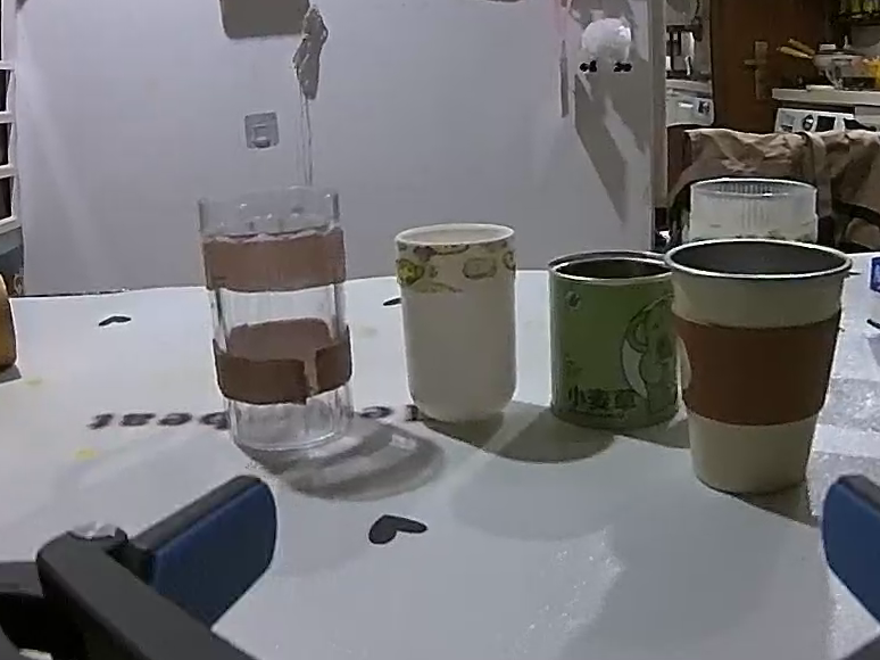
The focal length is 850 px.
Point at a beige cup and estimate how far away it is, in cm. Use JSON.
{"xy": [755, 307], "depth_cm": 33.8}
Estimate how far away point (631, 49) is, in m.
1.35
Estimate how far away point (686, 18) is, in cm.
346.1
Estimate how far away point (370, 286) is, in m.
0.77
